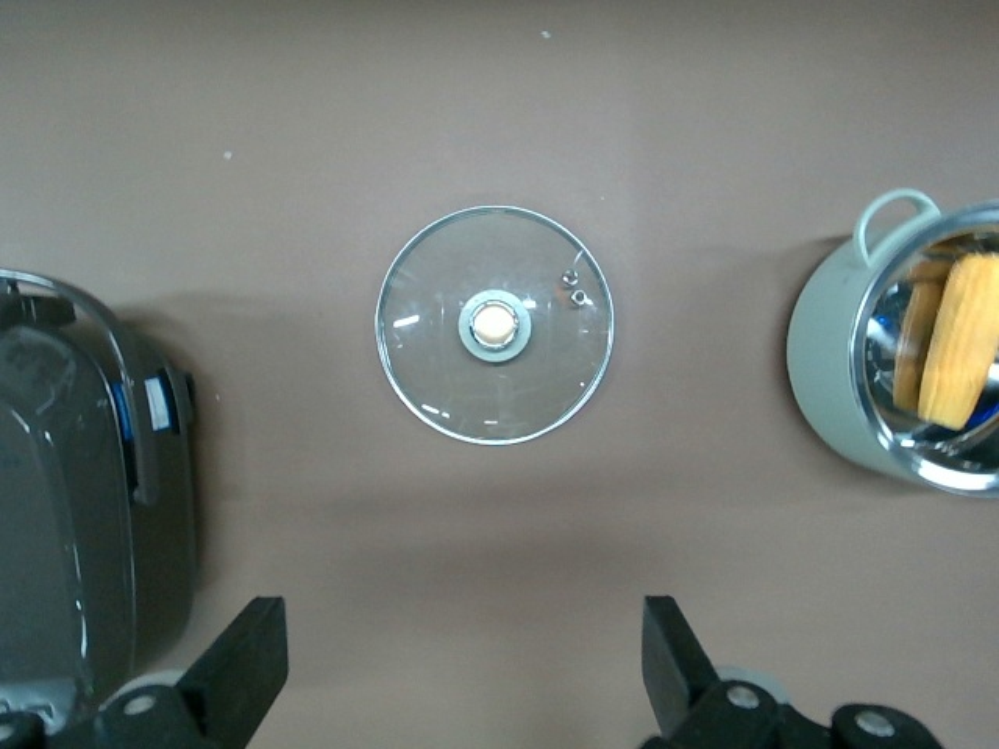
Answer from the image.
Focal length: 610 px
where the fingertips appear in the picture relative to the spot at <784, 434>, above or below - Below.
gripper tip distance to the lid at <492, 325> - 0.42 m.
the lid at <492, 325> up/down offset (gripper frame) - Up: 0.08 m.
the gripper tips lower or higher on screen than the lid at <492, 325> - Lower.
